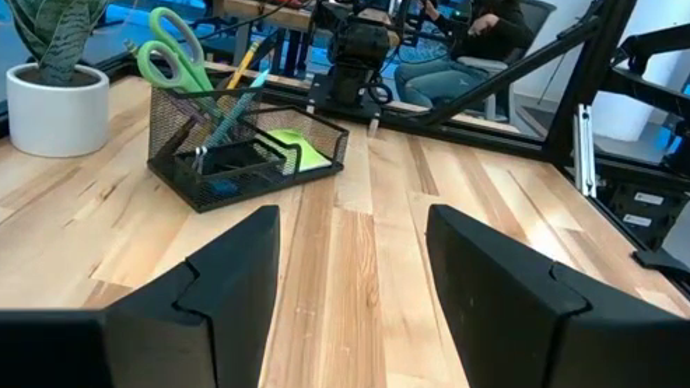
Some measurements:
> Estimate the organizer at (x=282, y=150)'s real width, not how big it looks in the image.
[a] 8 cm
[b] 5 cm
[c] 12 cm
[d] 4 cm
c
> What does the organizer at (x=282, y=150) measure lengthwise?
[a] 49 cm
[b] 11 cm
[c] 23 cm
c
